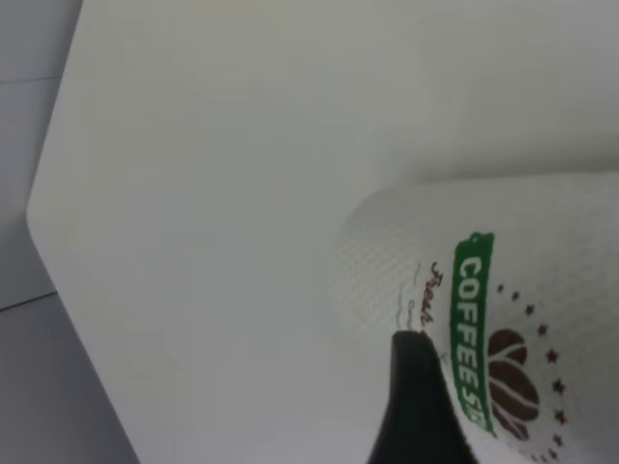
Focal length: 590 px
### Along the viewing direction, how far away is the spot at pixel (x=266, y=351)?
Options: 34.8 cm | 318.1 cm | 152.1 cm | 72.8 cm
34.8 cm

### Judging from the image, how far is the spot at pixel (x=348, y=107) from the spot at pixel (x=70, y=112)?
Options: 10.4 cm | 17.2 cm | 6.3 cm | 28.3 cm
28.3 cm

### what is distance of the spot at pixel (x=204, y=84) to the camera
Options: 244.9 cm | 124.6 cm | 63.3 cm | 32.2 cm
32.2 cm

### What's the distance from my viewpoint to the spot at pixel (x=70, y=112)?
Options: 45.1 cm | 22.0 cm | 10.8 cm | 5.3 cm
45.1 cm

